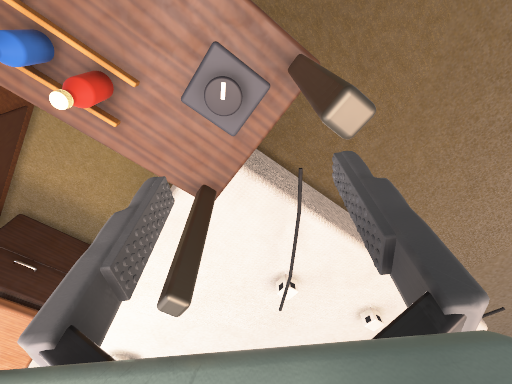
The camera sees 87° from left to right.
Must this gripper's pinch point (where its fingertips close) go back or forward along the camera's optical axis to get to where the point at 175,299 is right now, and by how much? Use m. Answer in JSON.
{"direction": "forward", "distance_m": 0.243}

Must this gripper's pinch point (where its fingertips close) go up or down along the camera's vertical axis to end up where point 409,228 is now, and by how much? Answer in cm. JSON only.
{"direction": "down", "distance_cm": 1.7}

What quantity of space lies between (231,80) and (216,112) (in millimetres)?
64

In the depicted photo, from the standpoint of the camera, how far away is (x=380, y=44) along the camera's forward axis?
1.190m

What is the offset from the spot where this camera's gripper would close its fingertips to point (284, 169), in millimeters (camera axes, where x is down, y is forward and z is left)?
(-113, 1313, -155)

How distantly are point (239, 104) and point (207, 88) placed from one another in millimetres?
63

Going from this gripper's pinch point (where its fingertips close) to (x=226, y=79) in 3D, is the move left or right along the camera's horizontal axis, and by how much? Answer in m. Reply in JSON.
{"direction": "left", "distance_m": 0.049}

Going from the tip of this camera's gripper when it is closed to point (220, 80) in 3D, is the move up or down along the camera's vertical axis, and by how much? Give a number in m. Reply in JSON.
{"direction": "up", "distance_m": 0.189}

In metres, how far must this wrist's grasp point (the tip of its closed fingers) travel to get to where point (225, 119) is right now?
0.439

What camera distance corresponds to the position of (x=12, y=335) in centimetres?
135.3

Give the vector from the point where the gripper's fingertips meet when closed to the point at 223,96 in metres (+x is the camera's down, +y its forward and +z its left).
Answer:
(-0.165, 0.353, 0.055)

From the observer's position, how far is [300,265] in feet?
4.663

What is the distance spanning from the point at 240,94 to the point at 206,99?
0.063 m

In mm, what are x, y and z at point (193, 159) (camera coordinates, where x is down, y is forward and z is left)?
(-72, 603, 138)

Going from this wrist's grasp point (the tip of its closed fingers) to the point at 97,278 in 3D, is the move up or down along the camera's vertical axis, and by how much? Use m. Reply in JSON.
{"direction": "down", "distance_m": 0.033}

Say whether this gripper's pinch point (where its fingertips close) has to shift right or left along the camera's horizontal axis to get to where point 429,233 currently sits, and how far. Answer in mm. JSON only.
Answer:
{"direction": "right", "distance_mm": 50}

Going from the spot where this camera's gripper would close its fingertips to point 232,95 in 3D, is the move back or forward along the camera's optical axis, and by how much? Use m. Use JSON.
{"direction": "forward", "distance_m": 0.356}

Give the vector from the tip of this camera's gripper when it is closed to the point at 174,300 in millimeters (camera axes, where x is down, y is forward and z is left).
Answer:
(157, 243, 110)

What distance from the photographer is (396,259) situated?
0.078m

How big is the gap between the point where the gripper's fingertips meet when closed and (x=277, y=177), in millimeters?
1167
